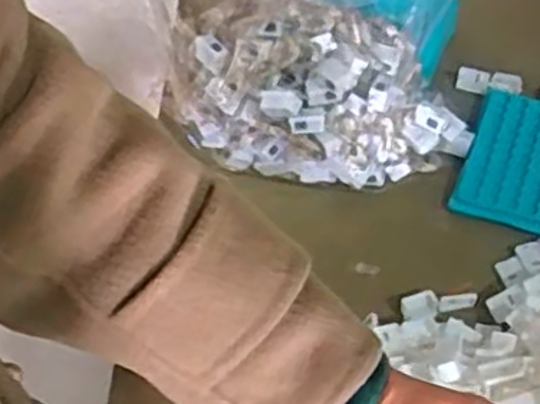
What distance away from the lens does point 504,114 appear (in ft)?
2.246

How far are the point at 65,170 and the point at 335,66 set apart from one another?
1.028ft

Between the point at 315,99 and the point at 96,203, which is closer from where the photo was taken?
the point at 96,203

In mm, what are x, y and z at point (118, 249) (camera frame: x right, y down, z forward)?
(-61, 19, 346)

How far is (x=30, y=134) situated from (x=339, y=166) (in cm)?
33.1

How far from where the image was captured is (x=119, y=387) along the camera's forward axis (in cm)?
59.4

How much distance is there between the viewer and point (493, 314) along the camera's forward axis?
1.924 feet

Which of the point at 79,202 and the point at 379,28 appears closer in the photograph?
the point at 79,202

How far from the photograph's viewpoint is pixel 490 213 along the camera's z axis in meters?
0.634

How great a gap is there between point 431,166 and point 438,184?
17mm

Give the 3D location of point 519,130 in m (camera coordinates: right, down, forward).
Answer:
(0.203, -0.059, 0.672)

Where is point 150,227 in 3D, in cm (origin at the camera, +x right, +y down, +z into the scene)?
(-4.9, 1.1, 34.6)

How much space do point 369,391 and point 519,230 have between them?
306mm

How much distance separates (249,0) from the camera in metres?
0.641

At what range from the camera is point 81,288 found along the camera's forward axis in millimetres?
348

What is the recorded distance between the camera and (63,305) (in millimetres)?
352

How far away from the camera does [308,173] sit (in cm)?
65.0

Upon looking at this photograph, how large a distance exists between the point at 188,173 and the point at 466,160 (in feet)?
1.190

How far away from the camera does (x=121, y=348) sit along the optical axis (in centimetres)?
35.4

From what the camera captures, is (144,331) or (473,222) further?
(473,222)

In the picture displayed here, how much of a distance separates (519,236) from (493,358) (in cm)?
13.6
